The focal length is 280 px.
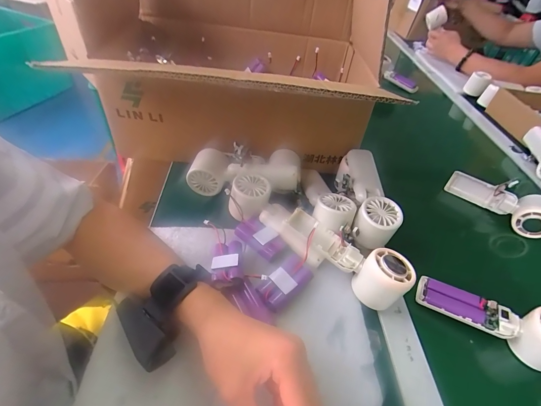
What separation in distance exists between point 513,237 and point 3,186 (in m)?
0.69

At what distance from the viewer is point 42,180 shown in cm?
27.8

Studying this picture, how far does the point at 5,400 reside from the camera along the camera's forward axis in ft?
0.68

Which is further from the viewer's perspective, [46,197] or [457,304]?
[457,304]

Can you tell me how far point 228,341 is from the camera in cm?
22.5

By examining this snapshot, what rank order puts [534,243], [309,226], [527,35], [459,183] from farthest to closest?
[527,35] → [534,243] → [459,183] → [309,226]

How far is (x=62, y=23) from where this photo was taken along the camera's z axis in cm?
127.7

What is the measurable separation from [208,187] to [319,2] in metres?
0.42

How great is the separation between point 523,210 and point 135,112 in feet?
2.09

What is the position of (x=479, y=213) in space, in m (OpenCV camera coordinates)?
(0.386, 0.021, 0.522)

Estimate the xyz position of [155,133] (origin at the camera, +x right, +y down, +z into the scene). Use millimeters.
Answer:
(-182, -109, 459)

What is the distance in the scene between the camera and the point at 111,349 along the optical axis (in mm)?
269

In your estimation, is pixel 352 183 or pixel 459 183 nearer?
pixel 352 183

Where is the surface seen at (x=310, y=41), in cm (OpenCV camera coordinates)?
(7.7, -31.3, 57.2)

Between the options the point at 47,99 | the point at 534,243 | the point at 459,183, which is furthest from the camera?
the point at 47,99

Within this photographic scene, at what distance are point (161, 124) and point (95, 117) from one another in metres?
2.10

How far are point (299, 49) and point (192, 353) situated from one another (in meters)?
0.56

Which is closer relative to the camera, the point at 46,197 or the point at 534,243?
the point at 46,197

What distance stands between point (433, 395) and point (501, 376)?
14.0cm

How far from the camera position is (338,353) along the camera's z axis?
0.957 feet

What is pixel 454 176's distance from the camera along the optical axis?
52.5cm

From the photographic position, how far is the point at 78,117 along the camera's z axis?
2.13m

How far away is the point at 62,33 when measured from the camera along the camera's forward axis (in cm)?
130.8
